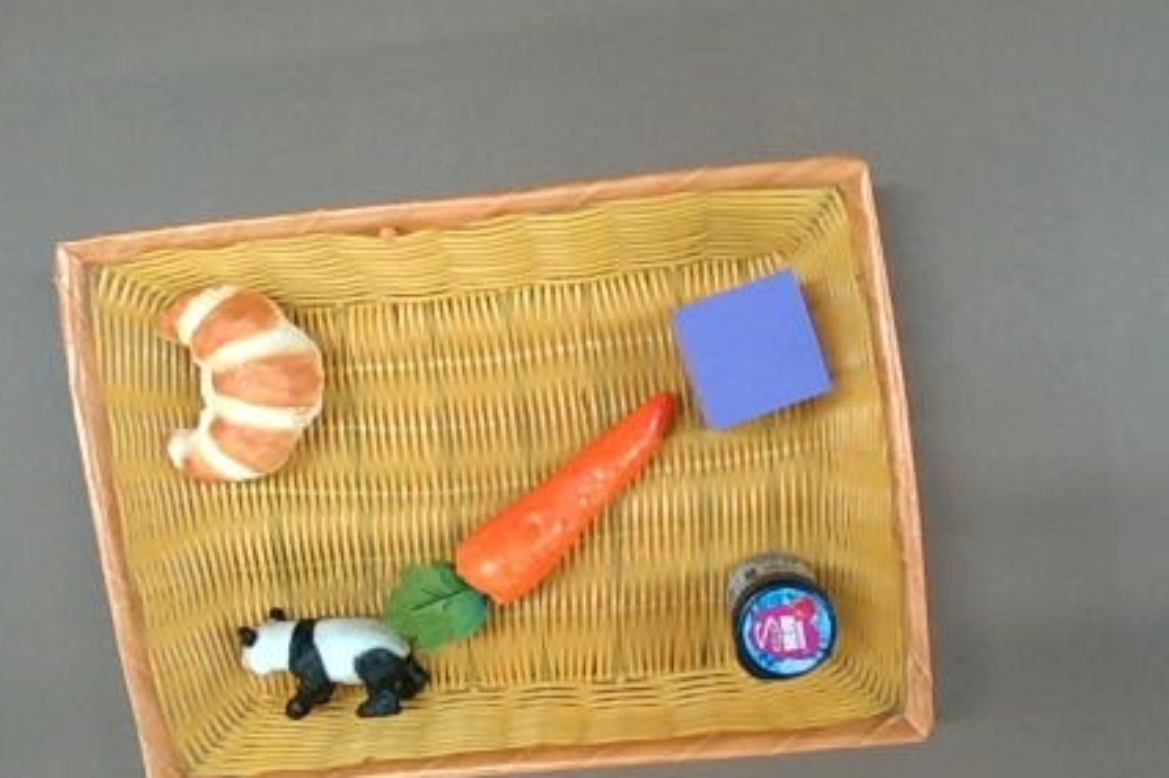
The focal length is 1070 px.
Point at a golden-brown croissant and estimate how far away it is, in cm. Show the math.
Position in the image: (259, 364)
Edge pixels: (235, 291), (251, 477)
Span in pixels = √((251 − 235)² + (477 − 291)²) = 187 px
Physical span ≈ 9.3 cm
Distance from the camera = focal length × physical span / span in pixels = 1070 × 9.3 / 187 = 53.2 cm
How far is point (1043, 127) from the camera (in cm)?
55.5
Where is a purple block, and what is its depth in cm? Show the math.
Position in the image: (746, 342)
Edge pixels: (687, 373), (812, 329)
Span in pixels = √((812 − 687)² + (373 − 329)²) = 133 px
Physical span ≈ 6.2 cm
Distance from the camera = focal length × physical span / span in pixels = 1070 × 6.2 / 133 = 49.9 cm
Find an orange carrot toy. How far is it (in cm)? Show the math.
Position in the image: (441, 603)
Edge pixels: (397, 630), (658, 447)
Span in pixels = √((658 − 397)² + (630 − 447)²) = 319 px
Physical span ≈ 16.0 cm
Distance from the camera = focal length × physical span / span in pixels = 1070 × 16.0 / 319 = 53.7 cm
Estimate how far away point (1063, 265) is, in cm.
56.1
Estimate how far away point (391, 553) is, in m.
0.577
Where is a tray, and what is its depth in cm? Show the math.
Position in the image: (490, 328)
Edge pixels: (97, 533), (909, 443)
Span in pixels = √((909 − 97)² + (533 − 443)²) = 817 px
Physical span ≈ 39.8 cm
Distance from the camera = focal length × physical span / span in pixels = 1070 × 39.8 / 817 = 52.1 cm
